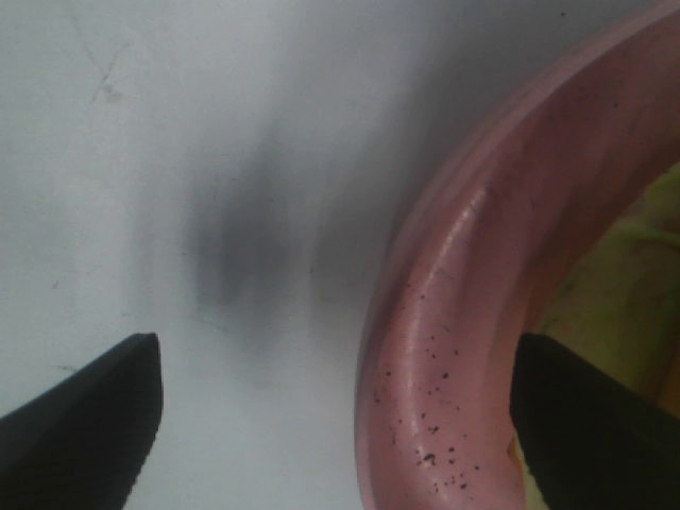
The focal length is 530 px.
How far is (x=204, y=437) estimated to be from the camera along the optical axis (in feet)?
0.540

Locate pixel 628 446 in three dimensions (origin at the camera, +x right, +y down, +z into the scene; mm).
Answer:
(43, 31, 80)

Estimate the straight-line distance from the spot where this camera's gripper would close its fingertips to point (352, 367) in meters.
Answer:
0.043

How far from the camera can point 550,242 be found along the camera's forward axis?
0.132 metres

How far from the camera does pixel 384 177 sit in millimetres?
146

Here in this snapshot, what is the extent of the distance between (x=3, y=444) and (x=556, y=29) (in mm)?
146

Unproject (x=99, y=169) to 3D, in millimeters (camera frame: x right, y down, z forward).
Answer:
(-61, -17, 137)

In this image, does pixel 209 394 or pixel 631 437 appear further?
pixel 209 394

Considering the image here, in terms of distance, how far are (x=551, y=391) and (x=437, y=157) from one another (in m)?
0.068

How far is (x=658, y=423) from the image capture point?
0.081 meters

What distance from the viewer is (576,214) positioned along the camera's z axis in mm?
130

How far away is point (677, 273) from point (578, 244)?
0.025m

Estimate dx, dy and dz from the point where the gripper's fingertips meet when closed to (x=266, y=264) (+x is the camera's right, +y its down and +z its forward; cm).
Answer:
(-2.1, -2.3, 2.9)

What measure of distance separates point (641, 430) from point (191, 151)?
0.113 meters

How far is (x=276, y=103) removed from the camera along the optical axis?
5.38 inches

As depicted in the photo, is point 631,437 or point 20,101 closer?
point 631,437

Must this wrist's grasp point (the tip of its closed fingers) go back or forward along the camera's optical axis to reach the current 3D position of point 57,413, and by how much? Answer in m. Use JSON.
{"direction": "back", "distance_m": 0.038}

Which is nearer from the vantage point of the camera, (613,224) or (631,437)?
(631,437)

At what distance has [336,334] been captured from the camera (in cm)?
15.8

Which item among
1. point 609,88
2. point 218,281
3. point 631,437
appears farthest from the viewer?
point 218,281

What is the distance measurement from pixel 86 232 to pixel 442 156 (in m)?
0.097

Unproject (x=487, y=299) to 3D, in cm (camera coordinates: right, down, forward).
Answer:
(3.7, 1.6, 13.5)

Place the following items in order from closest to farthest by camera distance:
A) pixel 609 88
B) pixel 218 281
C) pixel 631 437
pixel 631 437
pixel 609 88
pixel 218 281

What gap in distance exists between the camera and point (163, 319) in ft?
0.495

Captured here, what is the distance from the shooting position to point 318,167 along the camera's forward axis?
0.143 m

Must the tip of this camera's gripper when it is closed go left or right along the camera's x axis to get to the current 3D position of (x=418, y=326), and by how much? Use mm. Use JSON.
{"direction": "right", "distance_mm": 20}

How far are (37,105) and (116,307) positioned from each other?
5.6 centimetres
